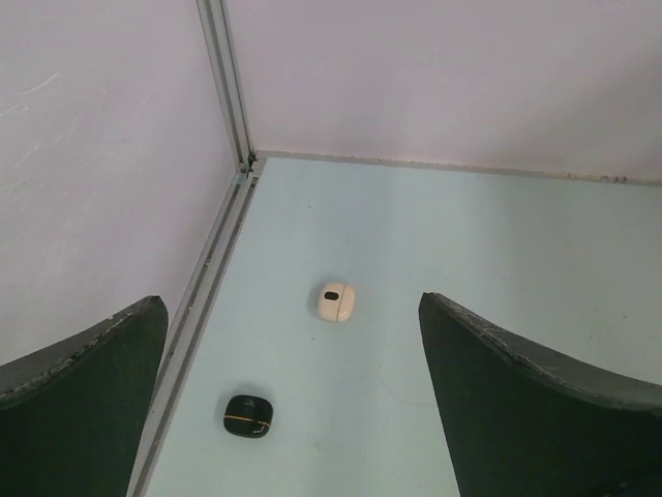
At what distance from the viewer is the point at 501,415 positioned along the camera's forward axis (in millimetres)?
93

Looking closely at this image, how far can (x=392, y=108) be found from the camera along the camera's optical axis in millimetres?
709

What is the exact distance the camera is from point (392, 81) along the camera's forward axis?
2.215 ft

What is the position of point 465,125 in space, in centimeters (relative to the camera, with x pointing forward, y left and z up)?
(71.3, -20.9, 19.2)

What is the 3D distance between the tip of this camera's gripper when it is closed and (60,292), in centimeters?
34.6

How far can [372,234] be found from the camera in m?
0.67

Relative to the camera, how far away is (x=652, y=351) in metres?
0.55

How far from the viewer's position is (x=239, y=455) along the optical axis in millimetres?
477

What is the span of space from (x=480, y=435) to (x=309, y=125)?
705 mm

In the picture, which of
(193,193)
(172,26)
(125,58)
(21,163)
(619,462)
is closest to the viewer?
(619,462)

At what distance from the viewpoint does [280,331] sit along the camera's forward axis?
570mm

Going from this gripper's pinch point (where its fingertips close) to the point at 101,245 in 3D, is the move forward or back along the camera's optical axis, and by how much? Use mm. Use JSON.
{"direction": "forward", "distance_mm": 301}

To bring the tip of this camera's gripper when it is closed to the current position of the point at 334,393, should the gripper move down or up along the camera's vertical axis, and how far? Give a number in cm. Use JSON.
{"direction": "down", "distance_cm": 15.0}

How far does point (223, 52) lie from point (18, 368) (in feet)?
2.18

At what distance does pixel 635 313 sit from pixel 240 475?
20.33 inches

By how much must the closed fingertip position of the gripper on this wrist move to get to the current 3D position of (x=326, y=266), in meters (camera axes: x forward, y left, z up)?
(0.486, -0.005, -0.006)

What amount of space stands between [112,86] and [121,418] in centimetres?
42.0

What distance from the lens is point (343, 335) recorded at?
1.857 ft

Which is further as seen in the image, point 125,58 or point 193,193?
point 193,193

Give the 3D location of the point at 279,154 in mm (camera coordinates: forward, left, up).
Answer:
(805, 95, 170)

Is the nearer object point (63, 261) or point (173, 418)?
point (63, 261)

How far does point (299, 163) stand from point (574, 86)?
0.42 meters

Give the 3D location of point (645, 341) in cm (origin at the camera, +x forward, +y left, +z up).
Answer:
(56.0, -37.5, -11.1)

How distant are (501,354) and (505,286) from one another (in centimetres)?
54.9

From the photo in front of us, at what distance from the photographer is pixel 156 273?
0.57 metres

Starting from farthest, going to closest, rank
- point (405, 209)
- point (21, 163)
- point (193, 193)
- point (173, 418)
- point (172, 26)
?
point (405, 209)
point (193, 193)
point (172, 26)
point (173, 418)
point (21, 163)
